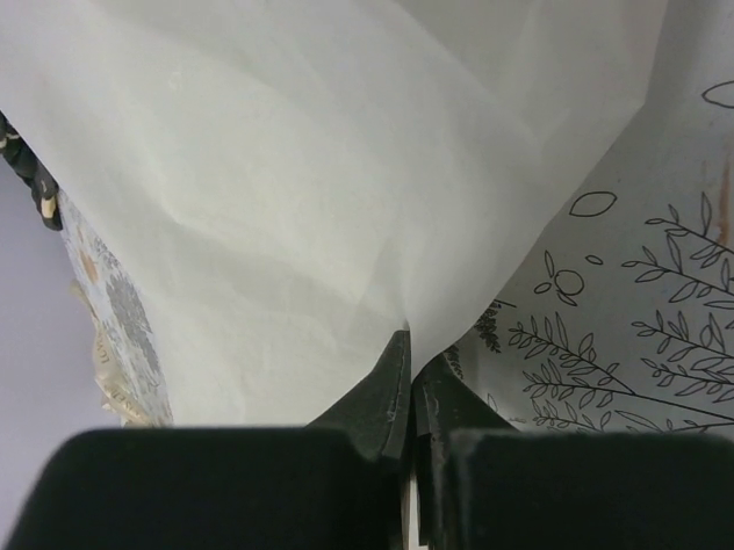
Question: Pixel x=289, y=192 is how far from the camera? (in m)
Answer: 0.166 m.

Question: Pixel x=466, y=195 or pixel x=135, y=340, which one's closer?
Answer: Pixel x=466, y=195.

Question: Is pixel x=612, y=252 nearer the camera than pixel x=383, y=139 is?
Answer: Yes.

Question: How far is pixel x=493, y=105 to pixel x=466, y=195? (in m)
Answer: 0.021 m.

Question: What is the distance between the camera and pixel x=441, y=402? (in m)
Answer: 0.088 m.

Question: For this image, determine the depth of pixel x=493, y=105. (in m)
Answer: 0.104 m.

